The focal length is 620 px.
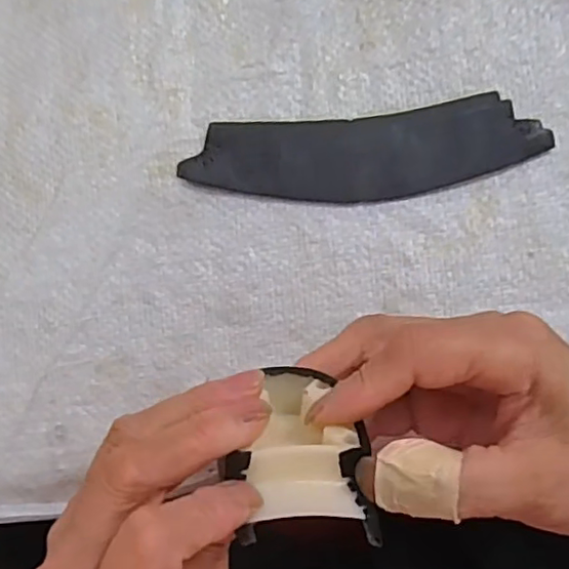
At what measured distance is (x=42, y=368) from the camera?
273 millimetres

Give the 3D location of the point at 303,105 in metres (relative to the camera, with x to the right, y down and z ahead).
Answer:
(0.006, -0.081, 0.299)

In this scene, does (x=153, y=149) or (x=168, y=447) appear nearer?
(x=168, y=447)

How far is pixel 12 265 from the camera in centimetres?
28.0

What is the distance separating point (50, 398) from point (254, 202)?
131 mm

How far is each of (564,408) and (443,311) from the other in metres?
0.099

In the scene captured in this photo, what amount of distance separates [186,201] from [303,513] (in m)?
0.159

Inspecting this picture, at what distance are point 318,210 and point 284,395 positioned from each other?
10.1cm

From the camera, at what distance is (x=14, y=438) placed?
26.8 centimetres

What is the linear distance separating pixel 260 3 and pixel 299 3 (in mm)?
18

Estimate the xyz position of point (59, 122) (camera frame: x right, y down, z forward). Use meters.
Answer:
(-0.107, -0.075, 0.289)

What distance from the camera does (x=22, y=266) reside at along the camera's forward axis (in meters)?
0.280

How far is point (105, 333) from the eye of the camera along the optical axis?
0.278 m

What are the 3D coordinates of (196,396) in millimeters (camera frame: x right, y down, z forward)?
(-30, 38, 199)

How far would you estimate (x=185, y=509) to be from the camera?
0.163 meters

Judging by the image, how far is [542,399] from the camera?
7.56 inches

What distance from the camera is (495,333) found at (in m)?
0.194

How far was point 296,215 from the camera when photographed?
0.293 meters

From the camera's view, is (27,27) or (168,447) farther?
(27,27)

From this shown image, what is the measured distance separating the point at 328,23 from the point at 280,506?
223 millimetres
